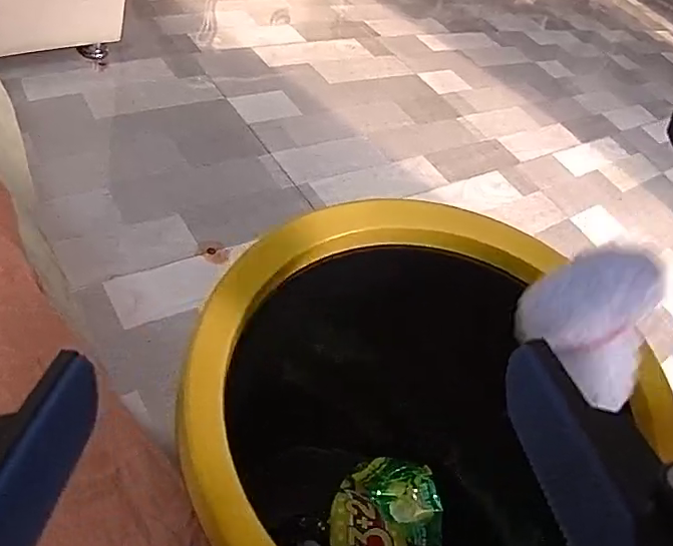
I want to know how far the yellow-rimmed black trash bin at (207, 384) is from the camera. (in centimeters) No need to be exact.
The depth of the yellow-rimmed black trash bin at (207, 384) is 26 cm.

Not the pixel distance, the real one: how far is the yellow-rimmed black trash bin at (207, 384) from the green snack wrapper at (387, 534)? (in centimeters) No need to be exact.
As the crow flies, the yellow-rimmed black trash bin at (207, 384) to the green snack wrapper at (387, 534) is 23 cm.

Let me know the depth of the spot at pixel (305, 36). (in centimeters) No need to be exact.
The z-distance from the camera to the spot at pixel (305, 36) is 163 cm.

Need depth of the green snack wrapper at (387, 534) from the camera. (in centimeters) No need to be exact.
The distance from the camera to the green snack wrapper at (387, 534) is 42 cm.

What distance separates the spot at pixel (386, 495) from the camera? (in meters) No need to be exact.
The spot at pixel (386, 495) appears at a camera distance of 0.45 m.

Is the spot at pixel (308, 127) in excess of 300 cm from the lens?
Nope

